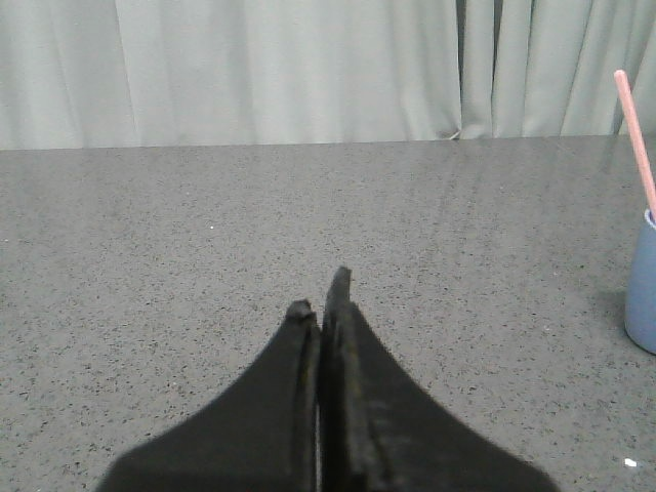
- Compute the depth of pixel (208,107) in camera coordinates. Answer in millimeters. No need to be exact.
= 784
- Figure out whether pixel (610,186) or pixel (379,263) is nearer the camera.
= pixel (379,263)
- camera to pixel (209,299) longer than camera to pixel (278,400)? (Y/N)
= Y
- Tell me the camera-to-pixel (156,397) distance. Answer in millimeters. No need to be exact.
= 359
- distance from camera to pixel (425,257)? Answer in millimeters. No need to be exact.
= 523
